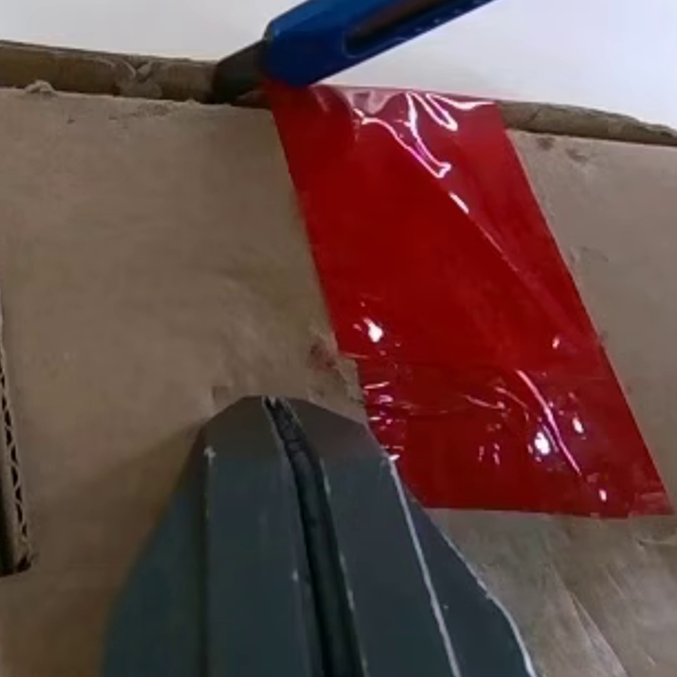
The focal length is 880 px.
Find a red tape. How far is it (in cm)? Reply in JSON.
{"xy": [496, 405], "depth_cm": 11.6}
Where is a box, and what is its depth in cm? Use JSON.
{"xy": [107, 278], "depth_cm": 10.3}
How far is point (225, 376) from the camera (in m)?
0.104
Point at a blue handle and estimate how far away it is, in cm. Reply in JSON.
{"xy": [322, 34], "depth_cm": 11.8}
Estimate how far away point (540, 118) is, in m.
0.152
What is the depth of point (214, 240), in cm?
11.1
